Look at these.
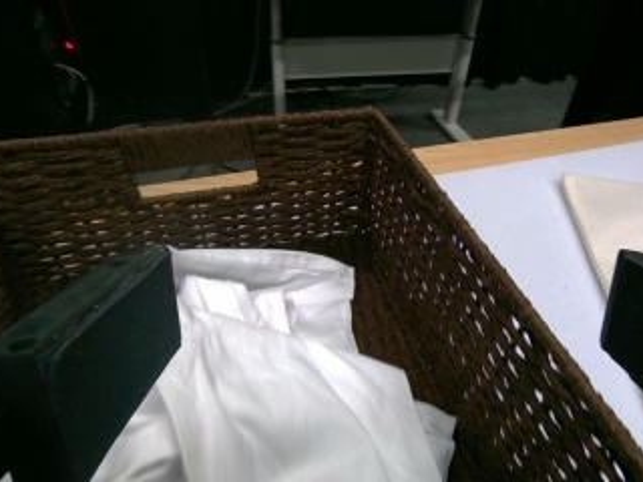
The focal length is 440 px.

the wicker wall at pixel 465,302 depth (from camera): 21.6 cm
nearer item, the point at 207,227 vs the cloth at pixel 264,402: the cloth at pixel 264,402
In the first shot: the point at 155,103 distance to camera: 154.1 cm
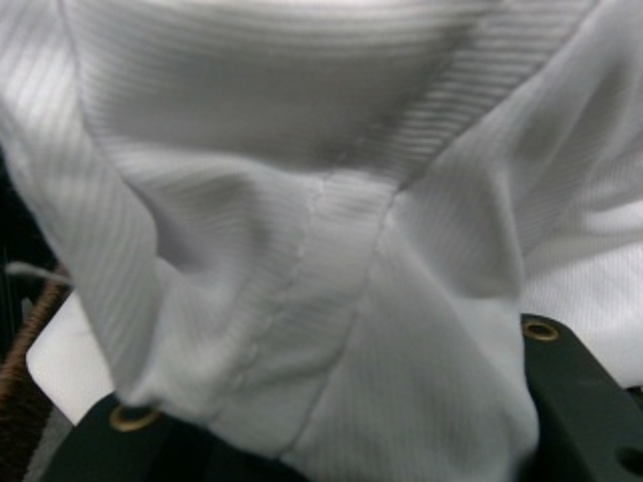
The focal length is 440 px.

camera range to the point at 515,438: 6.0 cm
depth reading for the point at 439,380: 5.9 cm
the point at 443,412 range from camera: 5.9 cm
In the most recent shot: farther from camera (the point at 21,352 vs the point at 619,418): the point at 21,352
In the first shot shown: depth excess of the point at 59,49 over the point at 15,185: 122.7 cm
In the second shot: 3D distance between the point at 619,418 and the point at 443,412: 2.3 cm
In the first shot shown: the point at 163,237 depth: 31.7 cm
